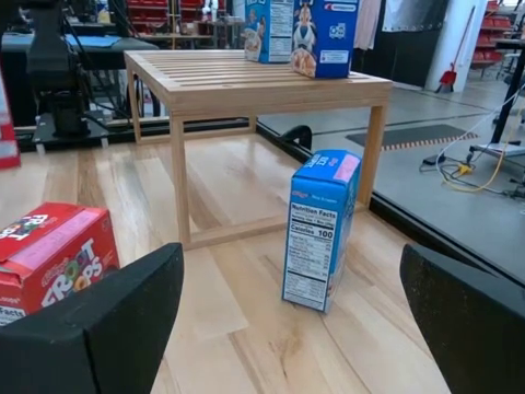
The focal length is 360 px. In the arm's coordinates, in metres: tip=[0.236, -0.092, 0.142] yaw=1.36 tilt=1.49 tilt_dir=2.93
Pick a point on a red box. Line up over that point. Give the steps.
Red box: pixel (27, 263)
Where the gripper would land: below the picture
Offset right in the picture ≈ -0.116 m
Offset up in the picture ≈ 0.043 m
Picture right, in the arm's axes = (cos(yaw), sin(yaw)) = (cos(1.36), sin(1.36)) = (0.209, 0.978)
Picture up, in the arm's axes = (-sin(yaw), cos(yaw)) = (-0.978, 0.209)
Move = offset right × picture right + offset up × picture up = -0.116 × (0.209, 0.978) + 0.043 × (-0.978, 0.209) = (-0.066, -0.104) m
Target = tip + move = (0.236, -0.092) + (-0.066, -0.104) = (0.170, -0.196) m
Length of the move = √((-0.066)² + (-0.104)²) = 0.123 m
Lined up to begin with (within 0.02 m)? 0.123 ≥ 0.02, so no
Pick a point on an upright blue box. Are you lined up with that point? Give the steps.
Upright blue box: pixel (323, 229)
Where the gripper would land: below the picture
Offset right in the picture ≈ 0.038 m
Offset up in the picture ≈ 0.145 m
Picture right, in the arm's axes = (cos(yaw), sin(yaw)) = (cos(1.36), sin(1.36)) = (0.209, 0.978)
Picture up, in the arm's axes = (-sin(yaw), cos(yaw)) = (-0.978, 0.209)
Move = offset right × picture right + offset up × picture up = 0.038 × (0.209, 0.978) + 0.145 × (-0.978, 0.209) = (-0.134, 0.067) m
Target = tip + move = (0.236, -0.092) + (-0.134, 0.067) = (0.102, -0.025) m
Length of the move = √((-0.134)² + 0.067²) = 0.150 m
Lined up (within 0.02 m)? 0.150 ≥ 0.02, so no
